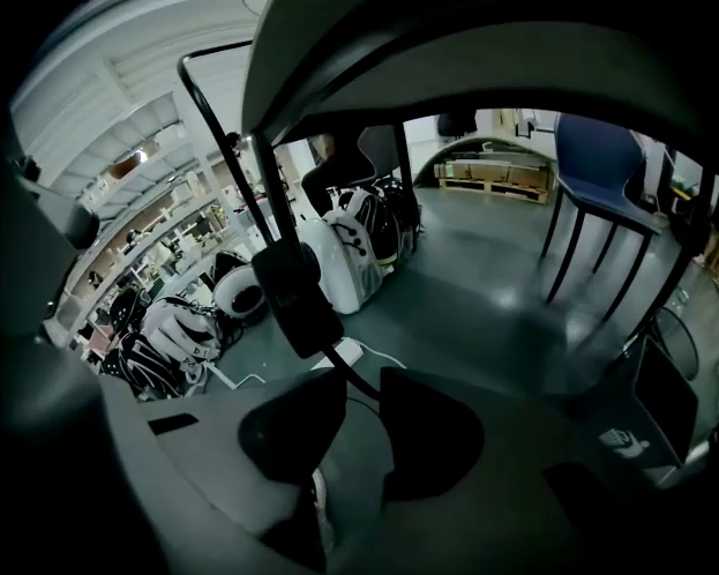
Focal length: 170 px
Need depth of the spot at pixel (429, 360) from the camera.
Answer: It's about 52.8cm away.
Need depth of the spot at pixel (480, 295) from the camera.
Answer: It's about 64.1cm away.
Need depth of the spot at pixel (512, 376) from the camera.
Answer: It's about 39.4cm away.
Need depth of the spot at pixel (422, 210) from the camera.
Answer: It's about 140.4cm away.
Need depth of the spot at pixel (463, 310) from the camera.
Answer: It's about 62.2cm away.
